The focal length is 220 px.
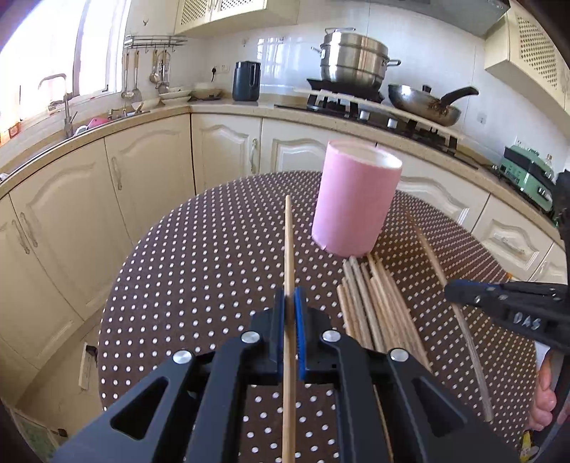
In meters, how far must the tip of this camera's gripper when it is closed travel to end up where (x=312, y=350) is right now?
0.06

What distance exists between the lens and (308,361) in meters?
0.07

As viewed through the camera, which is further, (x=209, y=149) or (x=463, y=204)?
(x=209, y=149)

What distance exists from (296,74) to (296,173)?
1.07 meters

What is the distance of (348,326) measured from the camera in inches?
6.52

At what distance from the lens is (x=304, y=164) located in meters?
0.73

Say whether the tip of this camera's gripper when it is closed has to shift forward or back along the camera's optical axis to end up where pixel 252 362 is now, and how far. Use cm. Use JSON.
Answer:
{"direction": "back", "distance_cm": 6.0}

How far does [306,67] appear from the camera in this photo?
100.4 centimetres

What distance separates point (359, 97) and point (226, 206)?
2.362ft

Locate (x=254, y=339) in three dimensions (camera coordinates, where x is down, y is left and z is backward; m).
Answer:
(0.039, 0.012, -0.076)

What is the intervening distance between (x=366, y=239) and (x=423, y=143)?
1.888ft

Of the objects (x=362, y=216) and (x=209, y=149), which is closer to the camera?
(x=362, y=216)

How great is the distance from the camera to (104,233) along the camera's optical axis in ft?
2.15

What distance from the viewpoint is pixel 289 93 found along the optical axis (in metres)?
1.14

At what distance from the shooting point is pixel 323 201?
9.08 inches

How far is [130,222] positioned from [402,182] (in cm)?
105.0

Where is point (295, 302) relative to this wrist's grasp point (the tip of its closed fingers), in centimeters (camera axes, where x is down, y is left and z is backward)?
(-0.2, -0.5, 2.3)

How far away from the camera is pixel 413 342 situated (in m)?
0.15

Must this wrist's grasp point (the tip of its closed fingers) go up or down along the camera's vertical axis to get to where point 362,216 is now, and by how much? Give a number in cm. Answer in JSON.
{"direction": "up", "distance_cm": 5.6}

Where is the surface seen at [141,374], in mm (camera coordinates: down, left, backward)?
(101, 107, -112)

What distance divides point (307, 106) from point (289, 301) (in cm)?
92.4

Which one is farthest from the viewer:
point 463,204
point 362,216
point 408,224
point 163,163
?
point 163,163

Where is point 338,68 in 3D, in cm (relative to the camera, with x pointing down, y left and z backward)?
(-65.0, -20.0, -63.5)

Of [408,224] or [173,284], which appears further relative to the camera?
[408,224]

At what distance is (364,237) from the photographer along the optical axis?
0.23 meters

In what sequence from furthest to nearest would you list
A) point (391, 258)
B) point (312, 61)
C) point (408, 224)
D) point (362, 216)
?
point (312, 61), point (408, 224), point (391, 258), point (362, 216)

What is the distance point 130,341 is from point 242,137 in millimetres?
813
